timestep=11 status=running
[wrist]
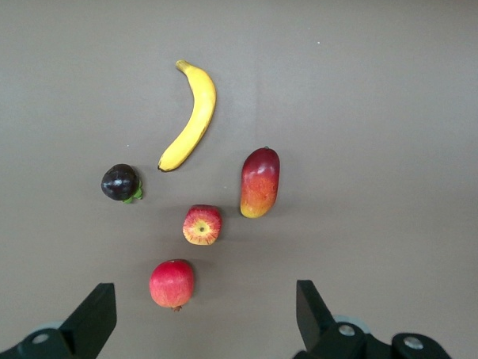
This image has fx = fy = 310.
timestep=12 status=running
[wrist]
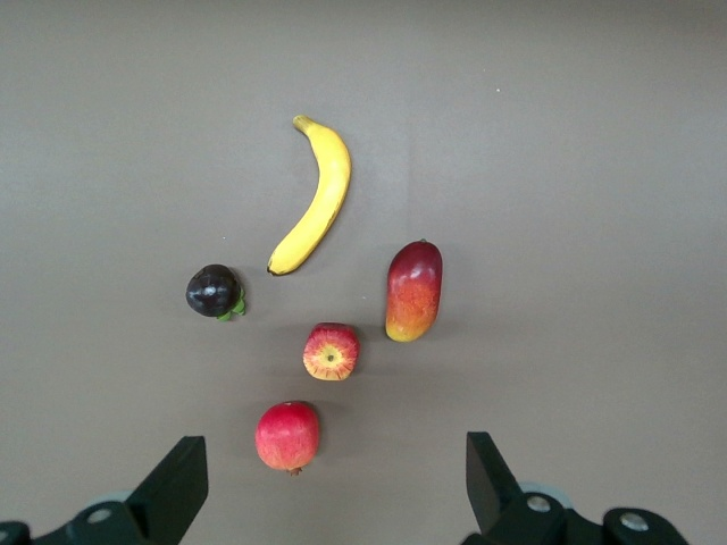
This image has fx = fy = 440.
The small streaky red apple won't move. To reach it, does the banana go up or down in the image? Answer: Down
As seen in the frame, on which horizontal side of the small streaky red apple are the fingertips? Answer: Right
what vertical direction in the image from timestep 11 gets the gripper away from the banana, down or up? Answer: Down
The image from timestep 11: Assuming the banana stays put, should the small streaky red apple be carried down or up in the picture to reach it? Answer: Up
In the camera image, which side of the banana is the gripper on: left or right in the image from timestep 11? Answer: Right
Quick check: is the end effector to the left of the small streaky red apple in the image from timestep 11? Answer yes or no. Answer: No
